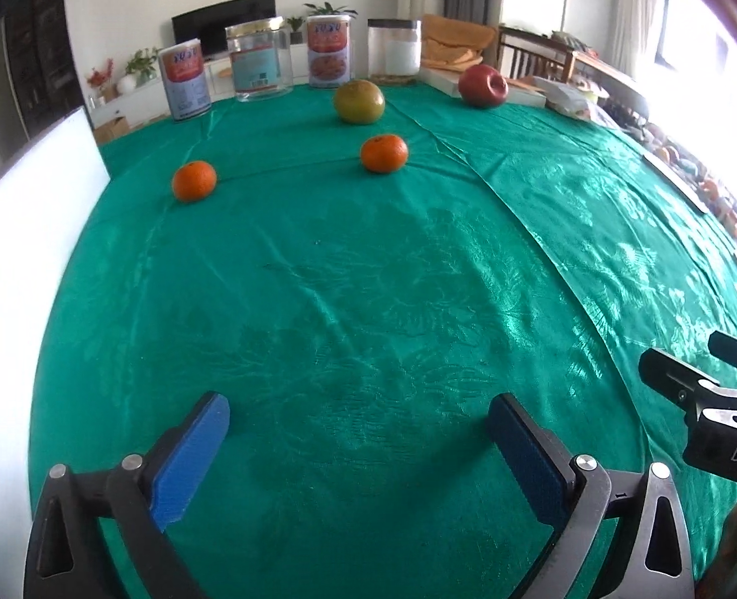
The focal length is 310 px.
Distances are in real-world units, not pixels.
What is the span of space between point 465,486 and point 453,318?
0.074 metres

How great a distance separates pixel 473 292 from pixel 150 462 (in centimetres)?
15.0

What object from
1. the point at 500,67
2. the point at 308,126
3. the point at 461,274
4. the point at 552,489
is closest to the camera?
the point at 552,489

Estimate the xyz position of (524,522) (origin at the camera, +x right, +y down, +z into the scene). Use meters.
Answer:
(0.060, 0.082, 0.083)

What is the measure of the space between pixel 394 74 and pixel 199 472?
518mm

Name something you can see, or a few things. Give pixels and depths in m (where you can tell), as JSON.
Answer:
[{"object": "green-yellow round fruit", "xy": [359, 102], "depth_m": 0.254}, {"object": "red apple", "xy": [483, 86], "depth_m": 0.315}, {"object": "white box wall", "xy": [15, 257]}, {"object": "green tablecloth", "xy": [361, 302], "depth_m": 0.143}]

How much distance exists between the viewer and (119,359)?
0.118m

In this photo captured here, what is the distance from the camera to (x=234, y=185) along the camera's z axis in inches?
8.17

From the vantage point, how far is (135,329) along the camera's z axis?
12.8 cm

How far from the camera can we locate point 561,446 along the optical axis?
7.2 centimetres

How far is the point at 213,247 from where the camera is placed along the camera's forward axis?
0.165 m

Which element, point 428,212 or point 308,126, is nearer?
point 428,212

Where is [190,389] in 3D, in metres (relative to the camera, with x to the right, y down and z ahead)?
(-0.076, 0.038, 0.112)

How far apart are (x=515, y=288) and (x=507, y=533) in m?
0.118

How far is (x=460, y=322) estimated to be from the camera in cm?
13.7

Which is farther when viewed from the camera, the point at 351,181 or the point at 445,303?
the point at 351,181

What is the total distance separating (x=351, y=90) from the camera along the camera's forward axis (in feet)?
0.823

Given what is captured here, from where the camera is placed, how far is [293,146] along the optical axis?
0.809 feet
